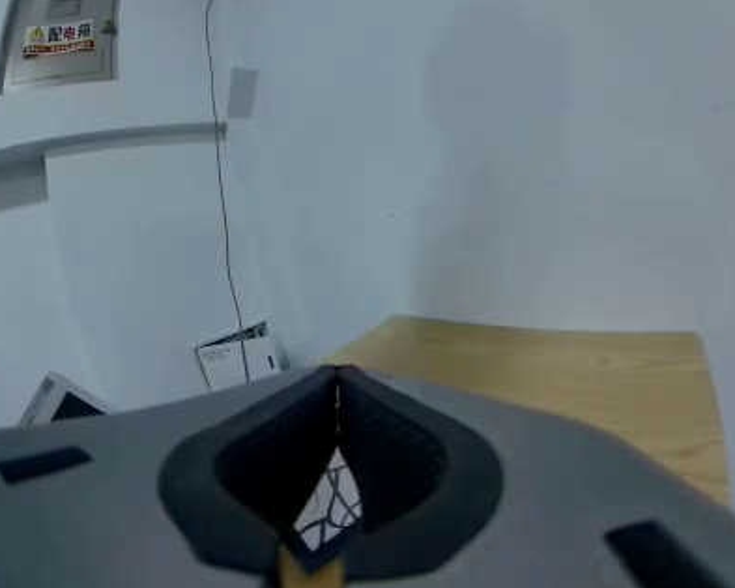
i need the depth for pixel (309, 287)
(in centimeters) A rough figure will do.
around 95 centimeters
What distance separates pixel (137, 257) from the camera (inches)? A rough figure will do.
around 29 inches
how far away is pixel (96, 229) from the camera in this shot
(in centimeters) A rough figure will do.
around 64 centimeters
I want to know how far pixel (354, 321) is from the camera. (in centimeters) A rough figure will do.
around 84 centimeters
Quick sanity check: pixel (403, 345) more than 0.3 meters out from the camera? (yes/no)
yes
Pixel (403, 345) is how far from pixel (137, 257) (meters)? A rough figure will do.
around 0.85 meters
